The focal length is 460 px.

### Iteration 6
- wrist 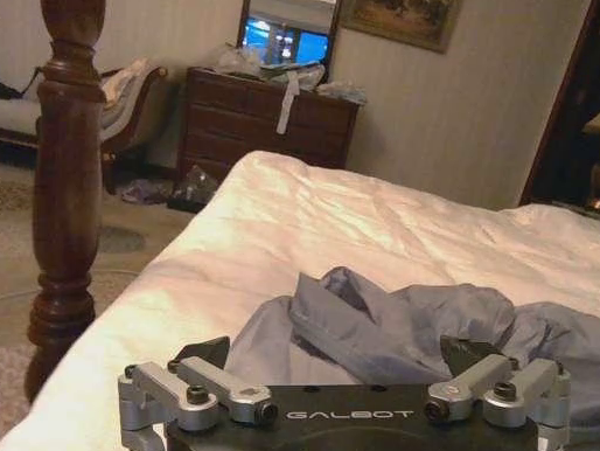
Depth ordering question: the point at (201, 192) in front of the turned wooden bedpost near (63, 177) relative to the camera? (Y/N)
N.

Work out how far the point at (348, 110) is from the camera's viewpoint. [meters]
Approx. 3.19 m.

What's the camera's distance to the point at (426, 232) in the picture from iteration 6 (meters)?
Approx. 1.19 m.


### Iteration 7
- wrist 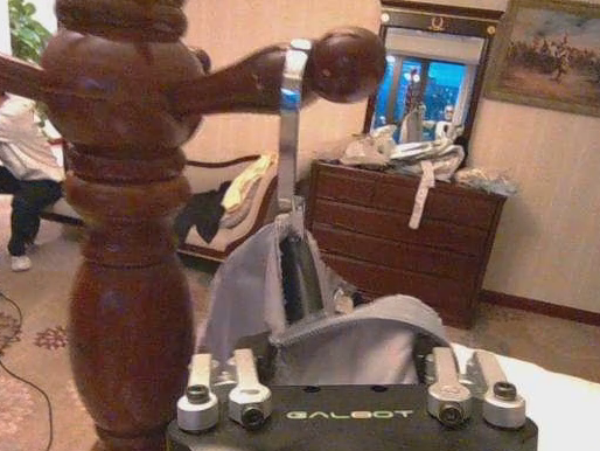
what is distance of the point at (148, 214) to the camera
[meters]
Approx. 0.27 m.

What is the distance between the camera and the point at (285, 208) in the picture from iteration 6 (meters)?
Approx. 1.10 m.

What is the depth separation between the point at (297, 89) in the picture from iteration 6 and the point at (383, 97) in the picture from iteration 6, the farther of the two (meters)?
Approx. 0.53 m.

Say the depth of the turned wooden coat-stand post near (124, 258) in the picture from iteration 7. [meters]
Approx. 0.28 m.

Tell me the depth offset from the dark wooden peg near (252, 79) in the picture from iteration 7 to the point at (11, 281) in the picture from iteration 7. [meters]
Approx. 2.55 m.

